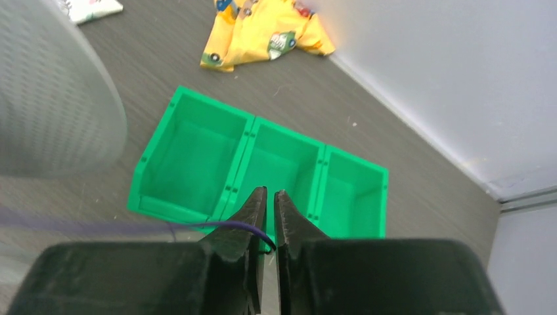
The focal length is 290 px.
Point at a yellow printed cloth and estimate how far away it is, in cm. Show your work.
Position in the image: (261, 27)
Edge pixels: (209, 35), (327, 35)
Apparent size = 327 - 209 = 118 px
True size ≈ 25.6 cm
Depth = focal length · true size / apparent size = 290 · 25.6 / 118 = 62.9 cm
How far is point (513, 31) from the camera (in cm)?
45.6
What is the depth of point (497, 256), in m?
0.594
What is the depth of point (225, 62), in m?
0.518
